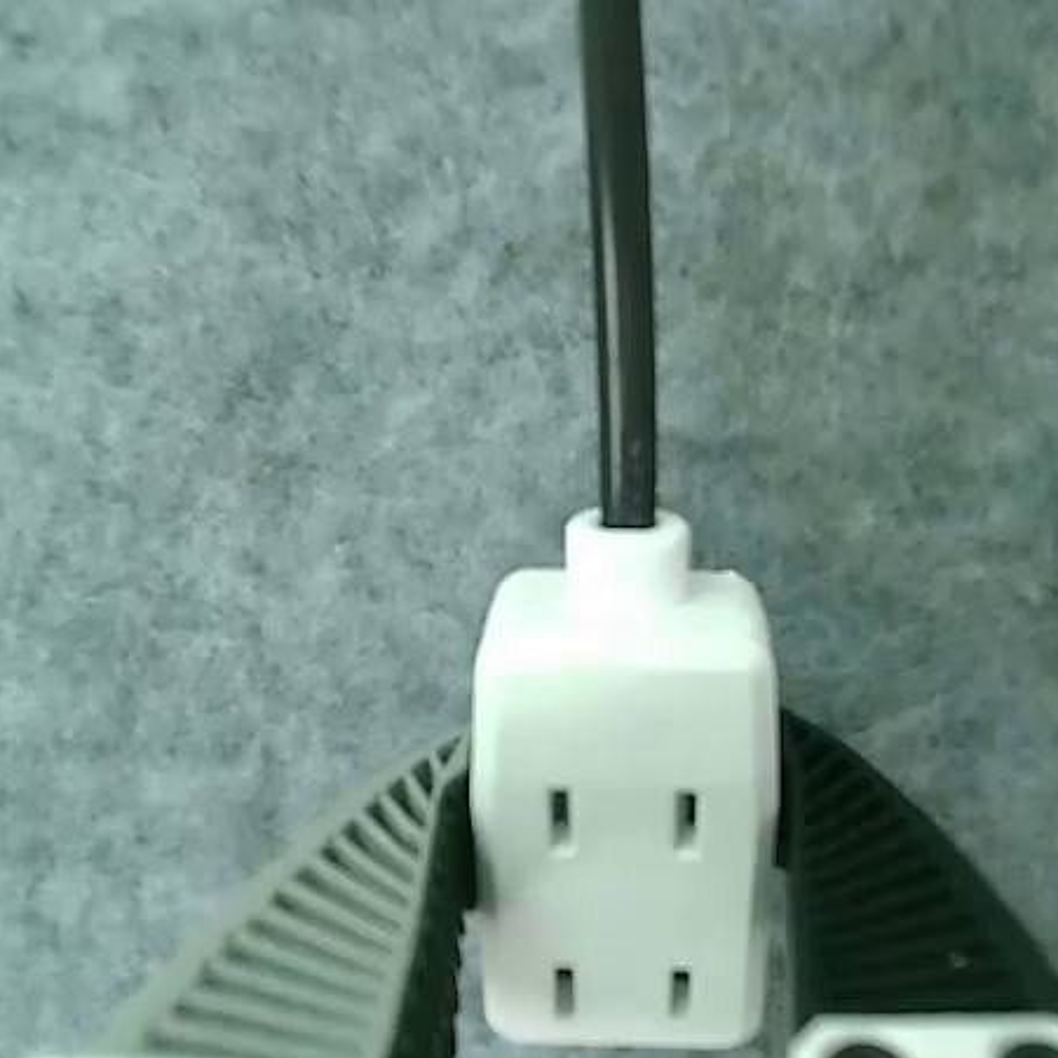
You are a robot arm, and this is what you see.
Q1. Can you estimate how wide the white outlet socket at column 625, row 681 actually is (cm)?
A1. 3cm.

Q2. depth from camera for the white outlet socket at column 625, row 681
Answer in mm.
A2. 99mm.

